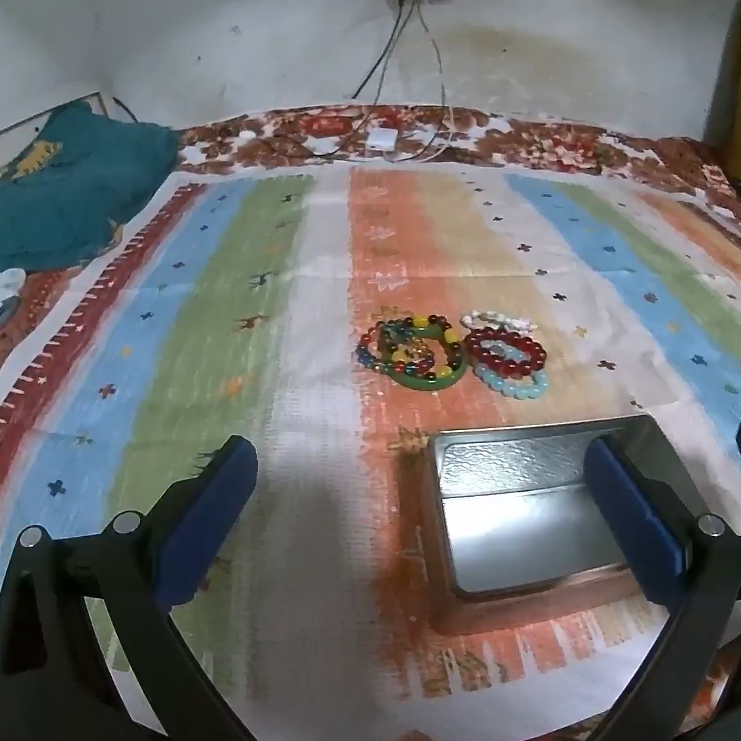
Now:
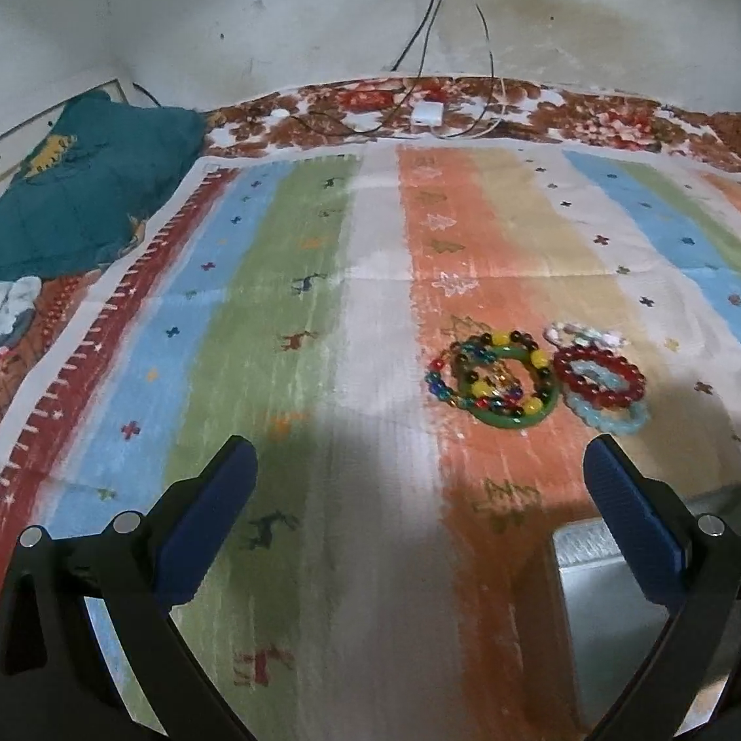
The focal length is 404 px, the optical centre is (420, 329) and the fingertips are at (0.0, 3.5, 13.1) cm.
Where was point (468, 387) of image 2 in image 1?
[389, 356]
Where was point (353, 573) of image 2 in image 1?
[285, 495]
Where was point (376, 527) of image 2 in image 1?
[304, 460]
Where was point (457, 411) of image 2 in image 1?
[380, 375]
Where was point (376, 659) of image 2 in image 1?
[299, 565]
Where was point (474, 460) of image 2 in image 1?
[391, 412]
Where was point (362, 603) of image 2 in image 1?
[291, 518]
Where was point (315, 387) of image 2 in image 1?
[264, 357]
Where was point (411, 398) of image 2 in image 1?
[342, 365]
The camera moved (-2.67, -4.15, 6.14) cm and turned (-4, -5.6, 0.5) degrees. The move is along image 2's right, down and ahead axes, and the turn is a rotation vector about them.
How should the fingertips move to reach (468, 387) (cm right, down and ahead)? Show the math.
Same point in image 1: (389, 356)
Lens distortion: small
With the camera's turn undone = (389, 356) rotated by (4, 5.6, -0.5) degrees = (429, 328)
Shift in y = 328 - 387 = -59 px
Pixels from centre = 328 - 329 = -1 px
Depth = (focal length * move down - pixels from centre * move ahead) / shift = (404 * (-4.15) - (-1) * 6.14) / (-59) = (-1676.6 - (-6.14)) / (-59) = -1670.46 / (-59) = 28.3 cm
Right of the camera = (x - centre x) * depth / focal length = (468 - 420) * 28.3 / 404 = 3.4 cm
Down from the camera = (y - centre y) * depth / focal length = (387 - 329) * 28.3 / 404 = 4.1 cm
Offset = (right, down, depth) - fingertips = (3.4, 4.1, 28.3) - (0.0, 3.5, 13.1) = (3.4, 0.6, 15.2) cm
If I closed now, would that point be between the fingertips? no
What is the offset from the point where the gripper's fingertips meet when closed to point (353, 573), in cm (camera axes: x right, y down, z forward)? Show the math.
Same point in image 1: (285, 495)
Lens distortion: too large to triangulate
Depth by eye ~ 18.5 cm
Right of the camera ~ -3.6 cm
Down from the camera ~ 13.1 cm
Offset = (right, down, depth) - fingertips = (-3.6, 13.1, 18.5) - (0.0, 3.5, 13.1) = (-3.6, 9.6, 5.4) cm
If I closed now, would that point be between the fingertips? no
